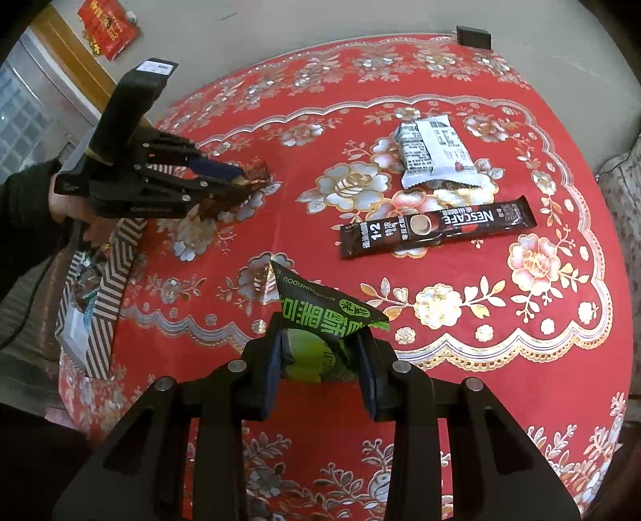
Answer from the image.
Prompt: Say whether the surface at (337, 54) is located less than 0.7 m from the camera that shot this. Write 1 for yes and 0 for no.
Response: 1

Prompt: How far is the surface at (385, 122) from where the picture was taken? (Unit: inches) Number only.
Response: 8.5

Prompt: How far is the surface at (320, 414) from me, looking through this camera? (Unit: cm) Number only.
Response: 13.4

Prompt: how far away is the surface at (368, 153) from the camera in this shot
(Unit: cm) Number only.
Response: 20.4

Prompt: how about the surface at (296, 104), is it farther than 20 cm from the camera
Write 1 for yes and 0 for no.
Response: 1

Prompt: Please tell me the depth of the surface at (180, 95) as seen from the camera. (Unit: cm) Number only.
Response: 52.8

